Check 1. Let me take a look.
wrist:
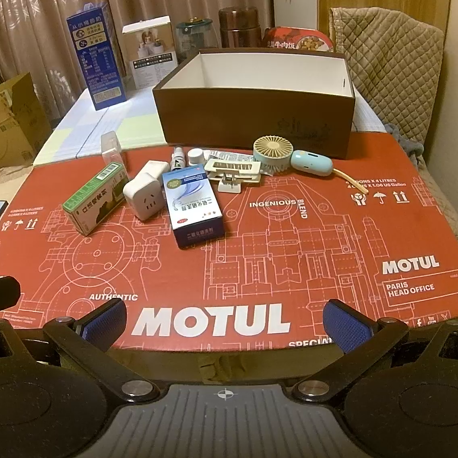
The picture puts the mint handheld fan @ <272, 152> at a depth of 451 mm.
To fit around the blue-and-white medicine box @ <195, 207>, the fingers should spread 64 mm.
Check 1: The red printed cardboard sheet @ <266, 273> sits 356 mm from the camera.
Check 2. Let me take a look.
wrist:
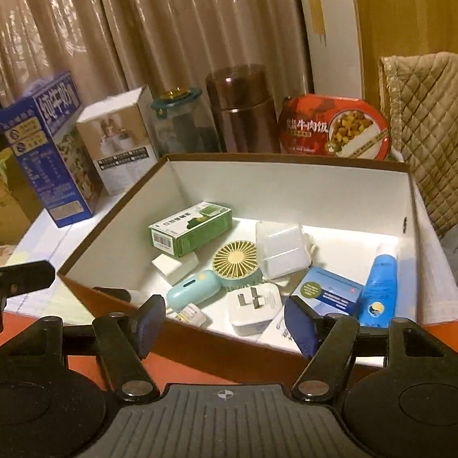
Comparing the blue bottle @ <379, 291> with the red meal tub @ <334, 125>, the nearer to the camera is the blue bottle.
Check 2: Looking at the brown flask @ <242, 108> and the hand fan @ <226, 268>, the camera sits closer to the hand fan.
